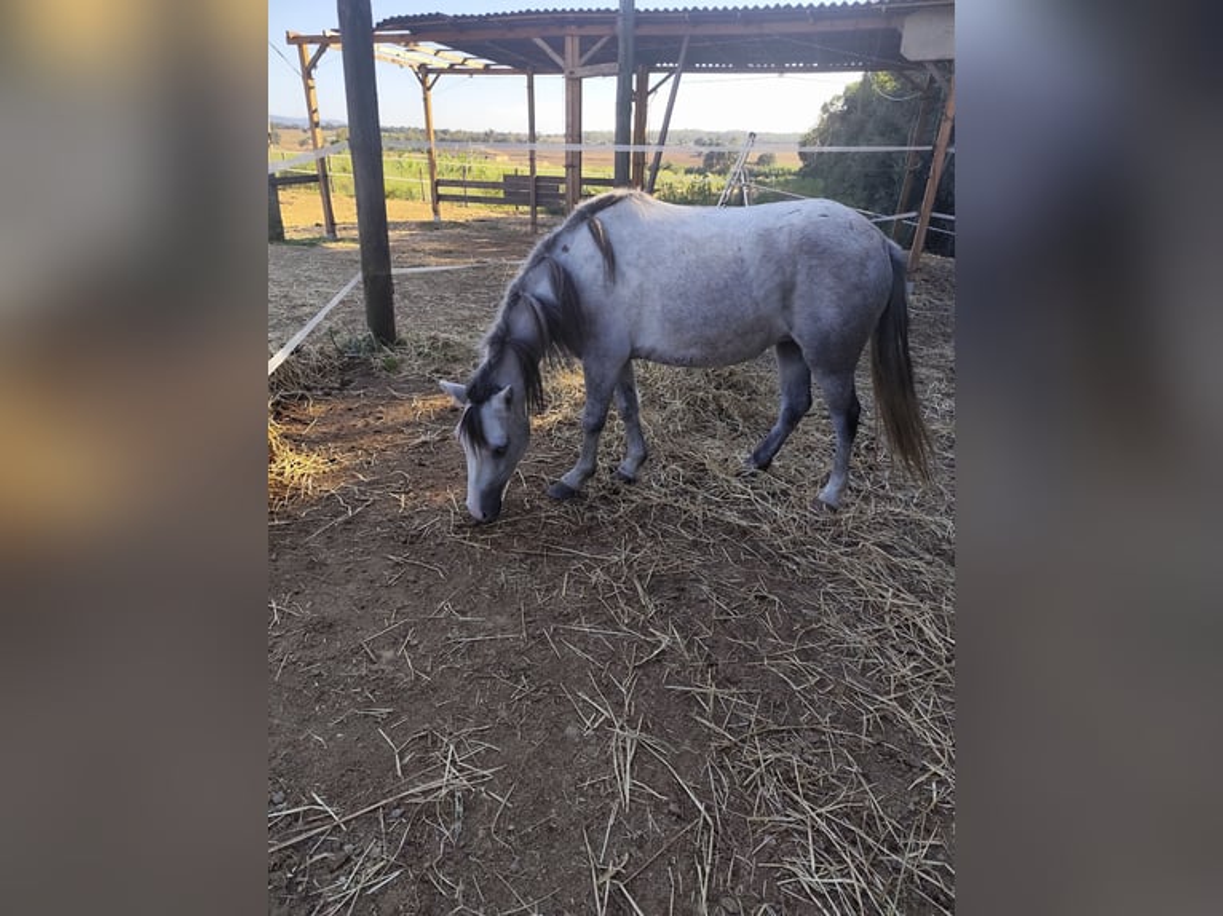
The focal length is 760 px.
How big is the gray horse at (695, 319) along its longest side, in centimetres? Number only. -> 200
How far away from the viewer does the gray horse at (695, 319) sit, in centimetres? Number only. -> 330
